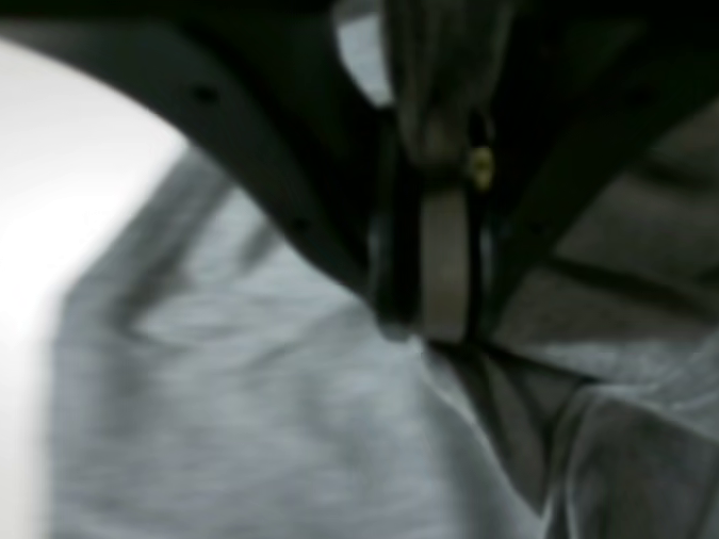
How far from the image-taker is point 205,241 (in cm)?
21.4

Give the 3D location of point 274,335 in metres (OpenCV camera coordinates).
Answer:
(-0.030, 0.023, 0.209)

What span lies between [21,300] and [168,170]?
7.4 centimetres

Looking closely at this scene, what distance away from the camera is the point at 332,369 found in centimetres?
20.3

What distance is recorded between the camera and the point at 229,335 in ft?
0.69

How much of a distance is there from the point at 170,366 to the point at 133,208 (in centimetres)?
6.0

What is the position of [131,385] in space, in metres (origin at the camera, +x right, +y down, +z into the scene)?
(-0.078, 0.040, 0.209)

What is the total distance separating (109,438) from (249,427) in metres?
0.05

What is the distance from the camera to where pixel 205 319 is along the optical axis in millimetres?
212

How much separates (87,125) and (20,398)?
0.10 metres

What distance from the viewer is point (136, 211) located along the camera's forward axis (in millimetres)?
216

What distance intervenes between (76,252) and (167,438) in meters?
0.08

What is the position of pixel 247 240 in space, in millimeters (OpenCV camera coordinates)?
(-41, -11, 213)

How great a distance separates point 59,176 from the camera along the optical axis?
0.23 meters

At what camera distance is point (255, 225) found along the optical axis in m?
0.21

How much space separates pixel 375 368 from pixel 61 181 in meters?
0.14

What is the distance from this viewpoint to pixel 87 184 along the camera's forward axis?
22.8 centimetres

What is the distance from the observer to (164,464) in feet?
0.68
